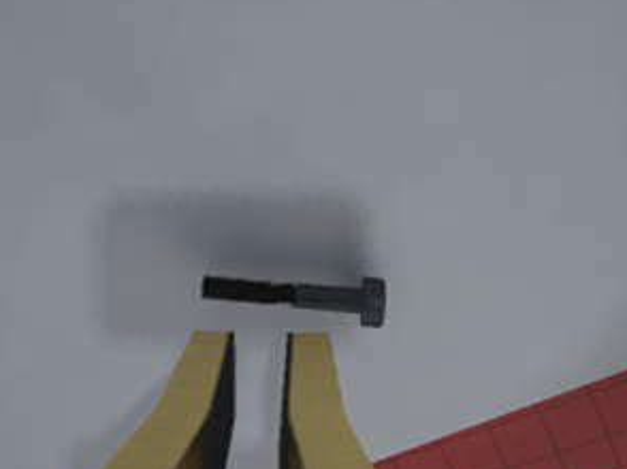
right shift needed to reach the spot at column 604, row 224? Answer in JSON. Answer: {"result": true}
Is the separation between the bolt and the tool tip below 1 cm? Answer in JSON. Answer: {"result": false}
To line the hand up with the spot at column 22, row 305, how far left or right, and how far up or down (centimeters)? Answer in JSON. Count right and down as positive. Answer: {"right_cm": -6.2, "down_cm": -0.2}
I'd like the distance from the camera to the spot at column 22, row 305. Report lengths in centimeters. Answer in JSON. Answer: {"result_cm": 17.6}
Up or down relative to the camera picture to get the arm pointing at the spot at column 604, row 224? Answer in JSON. Answer: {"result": "up"}
How far is the spot at column 604, row 224 in front of your fingers, counting only the direction they point (centimeters)? Answer in JSON. Answer: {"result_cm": 2.0}
